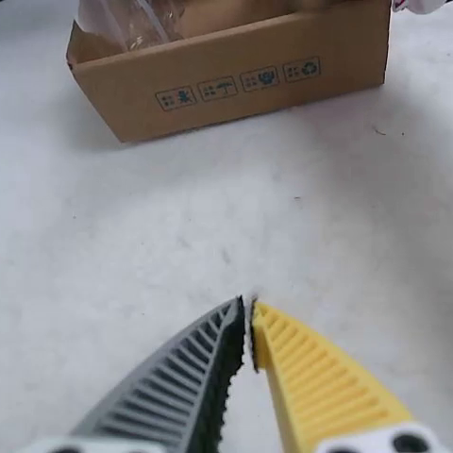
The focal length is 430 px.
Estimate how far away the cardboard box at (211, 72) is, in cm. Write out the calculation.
Actual size ≈ 17.5 cm
Opposite edges: (79, 84), (386, 58)
Size in pixels = √((386 - 79)² + (84 - 58)²) = 308 px
Distance = focal length × actual size / size in pixels = 430 × 17.5 / 308 = 24.4 cm
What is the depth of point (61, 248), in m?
0.255
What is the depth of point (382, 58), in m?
0.245
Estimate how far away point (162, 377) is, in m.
0.098
